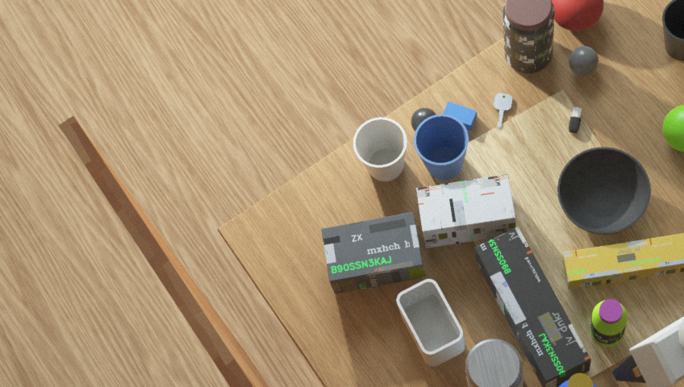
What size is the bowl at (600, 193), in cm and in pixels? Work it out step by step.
Actual span ≈ 12.3 cm
Edges: (572, 222), (635, 158)
Span in pixels = √((635 - 572)² + (222 - 158)²) = 90 px
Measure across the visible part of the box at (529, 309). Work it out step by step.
Actual span ≈ 7.2 cm
Edges: (508, 321), (556, 296)
Span in pixels = √((556 - 508)² + (321 - 296)²) = 54 px
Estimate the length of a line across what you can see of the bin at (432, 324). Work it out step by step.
Actual span ≈ 11.0 cm
Edges: (412, 286), (450, 358)
Span in pixels = √((450 - 412)² + (358 - 286)²) = 81 px
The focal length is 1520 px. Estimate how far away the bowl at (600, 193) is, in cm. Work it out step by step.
Depth = focal length · actual span / span in pixels = 1520 · 12.3 / 90 = 207.7 cm
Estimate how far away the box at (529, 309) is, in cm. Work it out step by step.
Depth = focal length · actual span / span in pixels = 1520 · 7.2 / 54 = 202.7 cm
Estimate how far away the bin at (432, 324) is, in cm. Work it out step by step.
Depth = focal length · actual span / span in pixels = 1520 · 11.0 / 81 = 206.4 cm
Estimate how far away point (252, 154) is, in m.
2.88
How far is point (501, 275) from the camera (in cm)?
204.1
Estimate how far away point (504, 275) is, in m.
2.04
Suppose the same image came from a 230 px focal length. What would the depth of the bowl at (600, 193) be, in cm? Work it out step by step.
Depth = focal length · actual span / span in pixels = 230 · 12.3 / 90 = 31.4 cm
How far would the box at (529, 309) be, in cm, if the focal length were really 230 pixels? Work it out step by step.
Depth = focal length · actual span / span in pixels = 230 · 7.2 / 54 = 30.7 cm
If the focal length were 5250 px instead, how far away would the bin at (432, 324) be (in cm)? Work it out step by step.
Depth = focal length · actual span / span in pixels = 5250 · 11.0 / 81 = 713.0 cm
